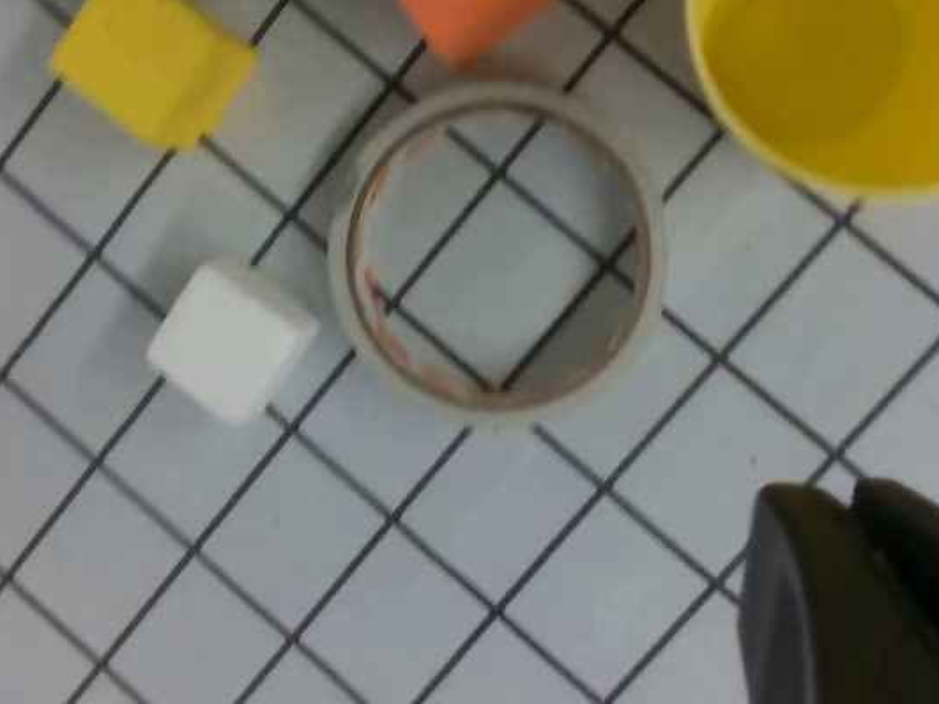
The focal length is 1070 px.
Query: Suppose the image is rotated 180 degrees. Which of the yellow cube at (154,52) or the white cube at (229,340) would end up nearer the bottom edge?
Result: The yellow cube.
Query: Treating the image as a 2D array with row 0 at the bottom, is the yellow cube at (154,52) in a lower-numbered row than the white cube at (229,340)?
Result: No.
